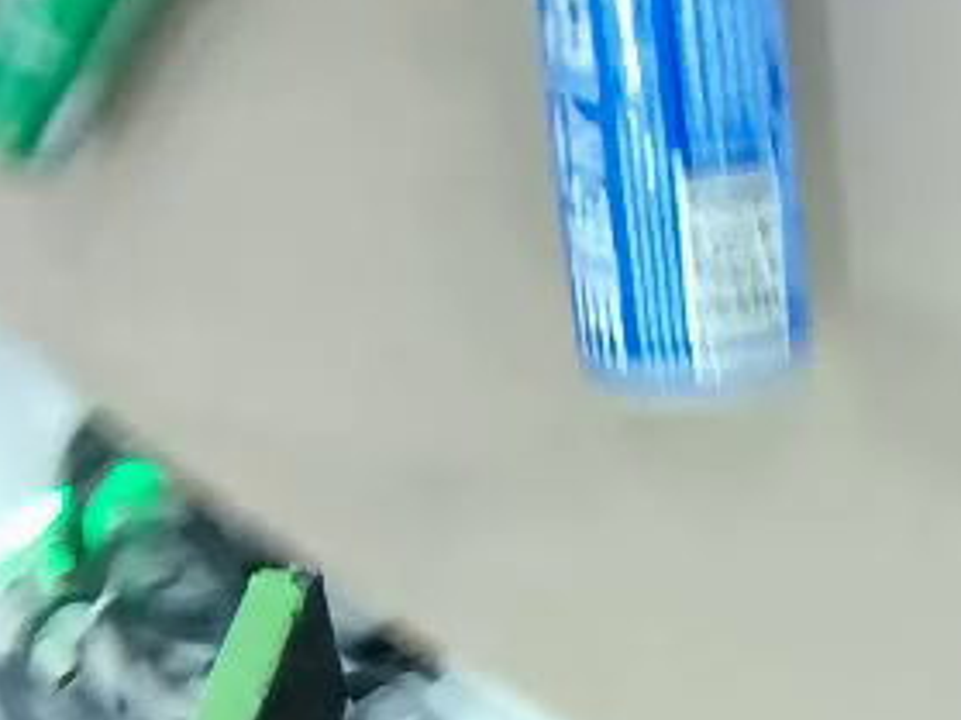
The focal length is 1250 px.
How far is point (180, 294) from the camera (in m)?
0.389
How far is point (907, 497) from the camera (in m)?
0.285
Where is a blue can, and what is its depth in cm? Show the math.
Pixel: (663, 74)
Edge pixels: (545, 84), (788, 57)
Apparent span = √((788 − 545)² + (84 − 57)²) = 244 px
Actual span ≈ 4.9 cm
Distance from the camera = focal length × actual span ÷ apparent span = 1250 × 4.9 ÷ 244 = 25.1 cm
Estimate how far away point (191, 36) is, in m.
0.362
